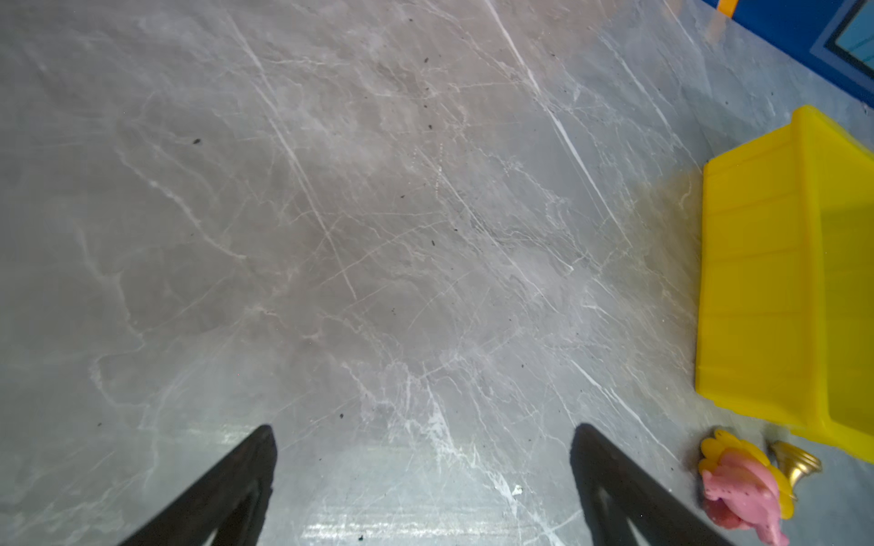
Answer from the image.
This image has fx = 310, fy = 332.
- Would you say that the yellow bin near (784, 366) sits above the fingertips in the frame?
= yes
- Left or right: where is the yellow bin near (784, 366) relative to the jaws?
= right
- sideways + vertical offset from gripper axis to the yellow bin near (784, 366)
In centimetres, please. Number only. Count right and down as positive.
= [24.7, 6.3]
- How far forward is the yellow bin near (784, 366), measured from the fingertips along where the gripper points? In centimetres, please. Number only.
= 9.5
